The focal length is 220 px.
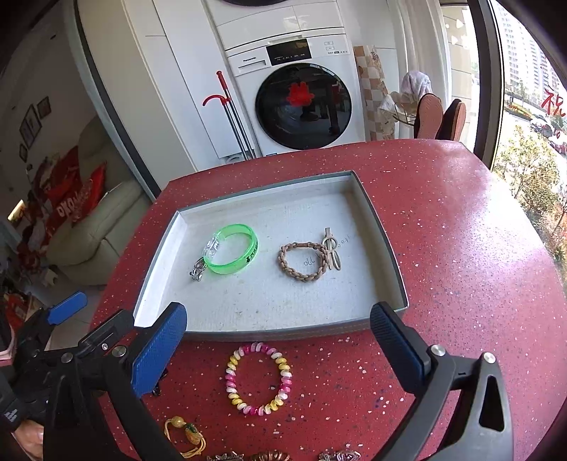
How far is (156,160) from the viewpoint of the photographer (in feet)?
2.933

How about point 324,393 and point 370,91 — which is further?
point 370,91

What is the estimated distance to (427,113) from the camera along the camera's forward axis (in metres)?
0.523

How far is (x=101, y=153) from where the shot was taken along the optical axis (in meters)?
1.022

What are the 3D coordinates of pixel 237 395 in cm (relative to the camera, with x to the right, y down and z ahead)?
(-3.5, 13.5, 15.6)

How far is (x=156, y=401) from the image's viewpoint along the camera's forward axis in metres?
0.166

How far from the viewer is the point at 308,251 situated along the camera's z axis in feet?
0.820

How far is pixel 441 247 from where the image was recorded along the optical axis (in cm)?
20.4

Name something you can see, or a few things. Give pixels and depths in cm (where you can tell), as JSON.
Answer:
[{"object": "spiral bracelet", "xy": [259, 378]}, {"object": "red speckled table", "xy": [443, 248], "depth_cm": 20.2}, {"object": "grey tray", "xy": [388, 245], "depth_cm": 18.9}]

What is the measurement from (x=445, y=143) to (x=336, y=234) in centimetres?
37.9

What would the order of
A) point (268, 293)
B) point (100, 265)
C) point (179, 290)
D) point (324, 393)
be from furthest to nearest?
point (100, 265) → point (179, 290) → point (268, 293) → point (324, 393)

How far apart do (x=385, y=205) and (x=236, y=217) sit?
220 mm

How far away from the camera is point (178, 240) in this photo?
12.87 inches

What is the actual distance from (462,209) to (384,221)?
13.2 cm

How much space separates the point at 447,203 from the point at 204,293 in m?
0.354

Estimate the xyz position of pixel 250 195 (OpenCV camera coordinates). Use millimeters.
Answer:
(-41, -69, 319)

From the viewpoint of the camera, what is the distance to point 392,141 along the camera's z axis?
1.248 ft

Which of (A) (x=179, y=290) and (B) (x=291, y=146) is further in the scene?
(B) (x=291, y=146)
